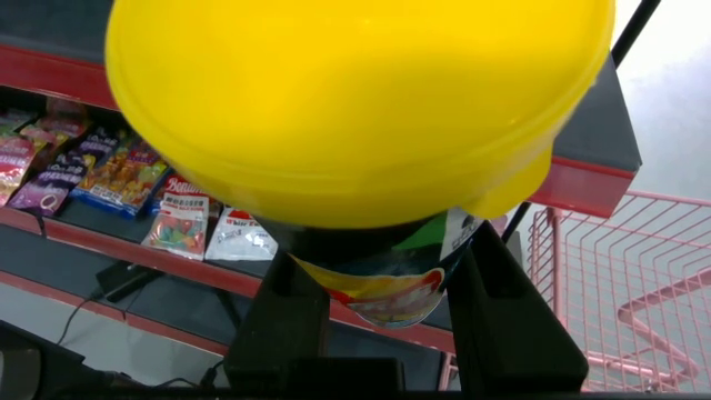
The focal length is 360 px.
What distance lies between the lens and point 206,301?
102.7cm

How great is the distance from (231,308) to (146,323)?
9.72 inches

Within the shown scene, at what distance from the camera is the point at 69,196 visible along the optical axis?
746 mm

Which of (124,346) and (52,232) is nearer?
(52,232)

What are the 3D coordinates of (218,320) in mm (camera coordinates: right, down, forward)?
(-367, 327, 999)

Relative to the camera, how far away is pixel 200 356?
1000 mm

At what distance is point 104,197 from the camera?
72.3 centimetres

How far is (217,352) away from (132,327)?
0.277 metres

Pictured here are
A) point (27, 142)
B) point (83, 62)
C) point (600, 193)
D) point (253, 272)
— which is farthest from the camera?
point (27, 142)

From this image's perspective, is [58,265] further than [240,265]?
Yes

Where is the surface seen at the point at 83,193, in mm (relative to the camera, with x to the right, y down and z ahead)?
(-540, -15, 732)

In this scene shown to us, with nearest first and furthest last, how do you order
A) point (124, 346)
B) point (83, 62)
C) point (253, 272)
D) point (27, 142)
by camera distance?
point (83, 62)
point (253, 272)
point (27, 142)
point (124, 346)

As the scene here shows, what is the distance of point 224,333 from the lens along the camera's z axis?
0.982 meters

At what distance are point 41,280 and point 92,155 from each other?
0.523 meters

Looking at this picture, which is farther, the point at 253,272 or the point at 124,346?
the point at 124,346

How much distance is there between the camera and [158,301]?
3.385 ft

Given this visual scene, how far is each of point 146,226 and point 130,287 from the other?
0.447m

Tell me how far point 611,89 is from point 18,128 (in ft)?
3.769

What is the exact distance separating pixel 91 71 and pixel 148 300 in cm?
87.3

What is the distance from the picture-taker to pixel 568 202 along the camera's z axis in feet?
0.941

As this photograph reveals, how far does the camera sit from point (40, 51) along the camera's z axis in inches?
13.79

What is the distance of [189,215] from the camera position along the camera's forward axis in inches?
27.48

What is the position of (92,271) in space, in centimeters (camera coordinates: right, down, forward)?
(-75.7, 20.5, 106.1)
